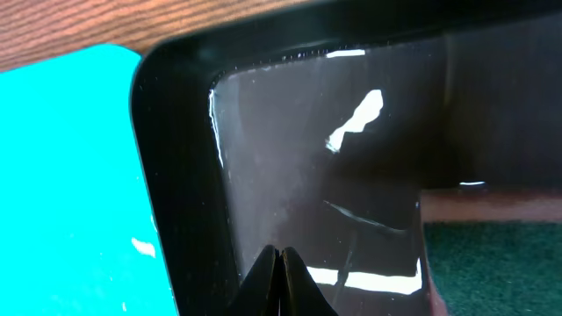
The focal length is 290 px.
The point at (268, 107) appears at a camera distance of 4.9 inches.
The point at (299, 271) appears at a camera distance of 2.9 inches.
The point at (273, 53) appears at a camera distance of 4.5 inches.
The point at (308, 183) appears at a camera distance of 5.0 inches.
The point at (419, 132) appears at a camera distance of 4.1 inches.
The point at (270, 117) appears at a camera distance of 4.9 inches.
